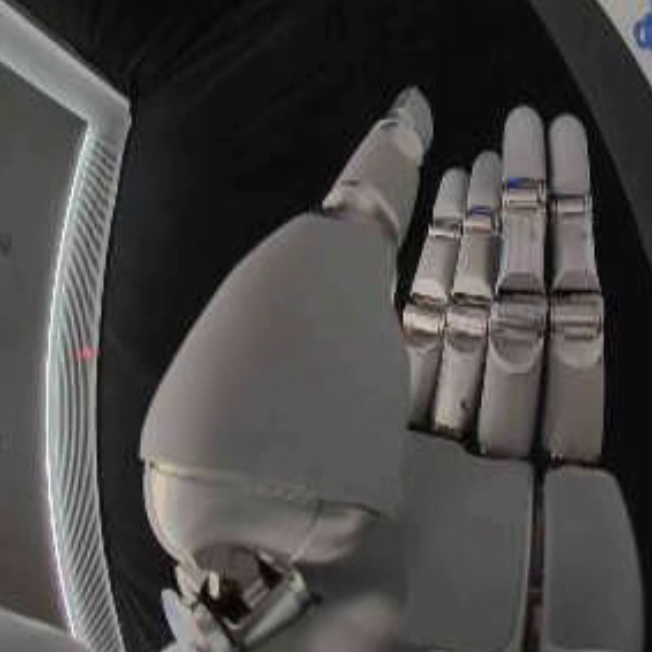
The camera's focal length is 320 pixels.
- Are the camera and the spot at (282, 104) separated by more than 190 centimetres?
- nope
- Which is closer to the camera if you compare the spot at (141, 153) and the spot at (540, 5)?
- the spot at (540, 5)
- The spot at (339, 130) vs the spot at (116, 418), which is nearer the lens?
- the spot at (339, 130)
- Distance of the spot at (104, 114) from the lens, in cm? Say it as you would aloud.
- one hundred thirty-three centimetres
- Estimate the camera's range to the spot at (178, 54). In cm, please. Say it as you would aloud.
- one hundred twenty-eight centimetres
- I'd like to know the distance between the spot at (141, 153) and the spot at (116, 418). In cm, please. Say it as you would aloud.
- one hundred centimetres
